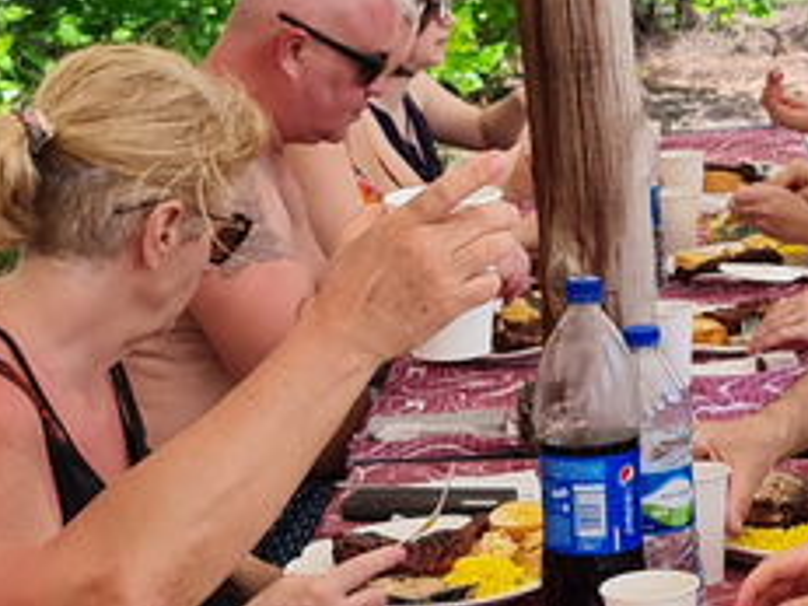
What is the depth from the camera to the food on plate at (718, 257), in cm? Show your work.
Edges: (670, 275), (782, 253)
Physical size parallel to the image plane ~ 27.4 cm
Apparent size = sqrt((782 - 670)**2 + (275 - 253)**2) = 114 px
Focal length ~ 1770 px
Distance from the camera = focal length * physical size / apparent size = 1770 * 27.4 / 114 = 425.4 cm
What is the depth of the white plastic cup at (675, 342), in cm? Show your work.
Edges: (684, 300), (684, 383)
Physical size parallel to the image plane ~ 14.3 cm
Apparent size = 383 - 300 = 83 px
Distance from the camera = focal length * physical size / apparent size = 1770 * 14.3 / 83 = 305.0 cm
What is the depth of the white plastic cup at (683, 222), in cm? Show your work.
Edges: (672, 187), (672, 256)
Physical size parallel to the image plane ~ 16.5 cm
Apparent size = 256 - 187 = 69 px
Distance from the camera = focal length * physical size / apparent size = 1770 * 16.5 / 69 = 423.3 cm
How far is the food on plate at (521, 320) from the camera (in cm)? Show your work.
Edges: (518, 297), (518, 350)
Physical size parallel to the image plane ~ 10.8 cm
Apparent size = 350 - 297 = 53 px
Distance from the camera = focal length * physical size / apparent size = 1770 * 10.8 / 53 = 360.7 cm
